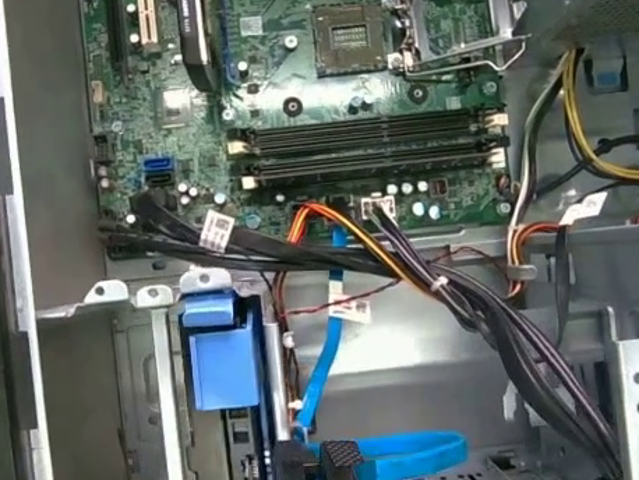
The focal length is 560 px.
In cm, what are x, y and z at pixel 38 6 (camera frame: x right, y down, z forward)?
(-12.8, -10.7, 24.5)

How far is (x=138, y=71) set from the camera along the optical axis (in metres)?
0.33

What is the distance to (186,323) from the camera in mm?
180

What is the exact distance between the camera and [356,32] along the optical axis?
1.100 ft

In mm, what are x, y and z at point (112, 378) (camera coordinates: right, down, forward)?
(-123, 83, 319)

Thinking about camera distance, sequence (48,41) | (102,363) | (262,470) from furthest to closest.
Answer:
(102,363) > (48,41) > (262,470)

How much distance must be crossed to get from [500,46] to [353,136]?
0.10m

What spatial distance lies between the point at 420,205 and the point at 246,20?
0.498 feet

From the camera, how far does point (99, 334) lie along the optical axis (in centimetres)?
30.5

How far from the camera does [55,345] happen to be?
23.6cm

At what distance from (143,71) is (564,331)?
10.52 inches

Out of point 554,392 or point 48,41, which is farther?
point 48,41

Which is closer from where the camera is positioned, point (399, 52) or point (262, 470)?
point (262, 470)

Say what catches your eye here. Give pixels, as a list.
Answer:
- blue wire (394, 455)

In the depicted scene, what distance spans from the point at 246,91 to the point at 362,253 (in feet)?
0.41

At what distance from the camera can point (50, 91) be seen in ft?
0.82

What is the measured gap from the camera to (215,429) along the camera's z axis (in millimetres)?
188

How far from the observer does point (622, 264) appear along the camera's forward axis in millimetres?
239
